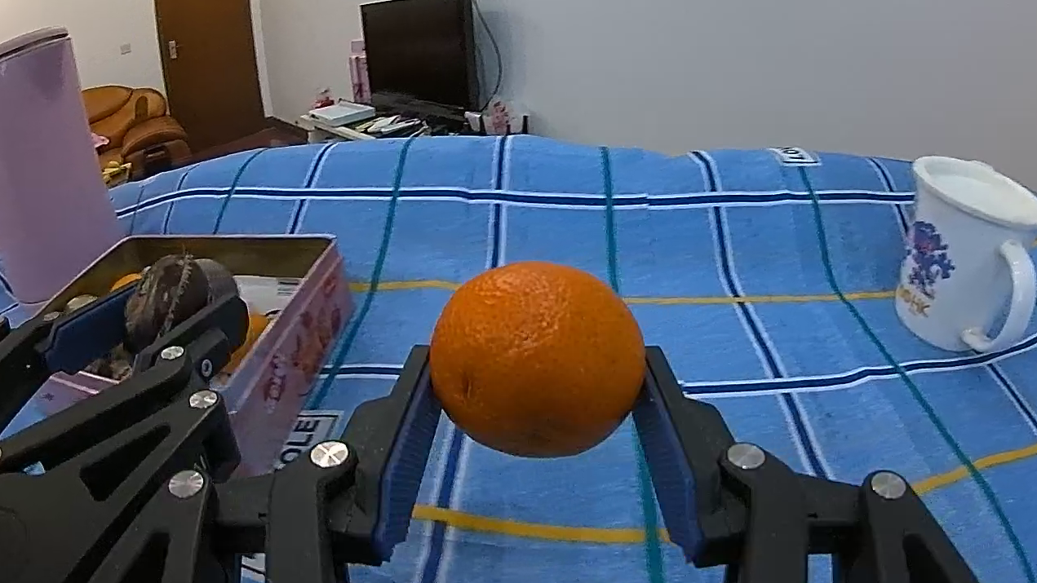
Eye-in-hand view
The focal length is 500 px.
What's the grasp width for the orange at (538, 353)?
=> 4.5 cm
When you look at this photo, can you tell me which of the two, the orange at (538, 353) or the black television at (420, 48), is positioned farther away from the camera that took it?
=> the black television
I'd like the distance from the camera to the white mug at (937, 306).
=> 22.6 cm
